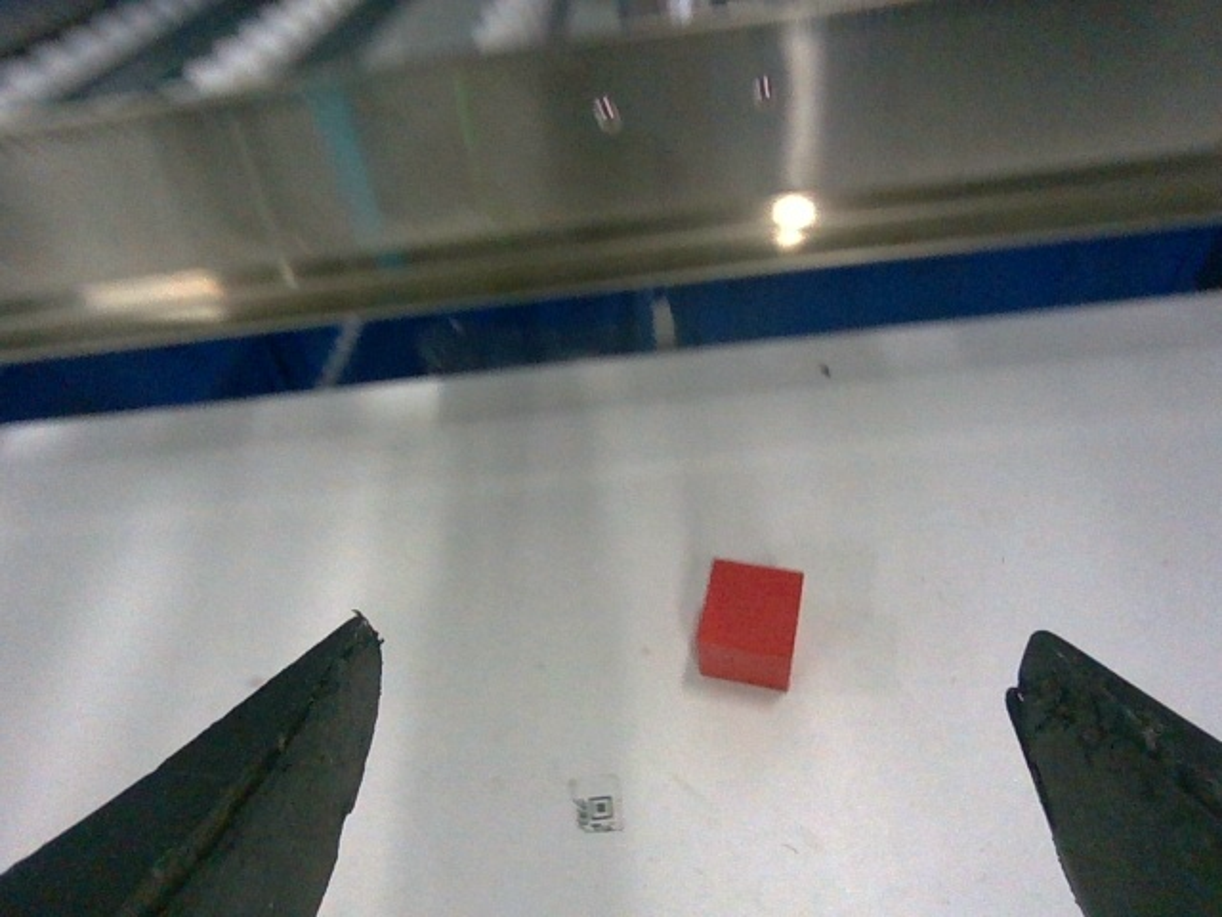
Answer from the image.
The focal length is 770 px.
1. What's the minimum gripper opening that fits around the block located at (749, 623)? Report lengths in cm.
3
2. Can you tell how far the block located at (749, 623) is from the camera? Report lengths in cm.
28
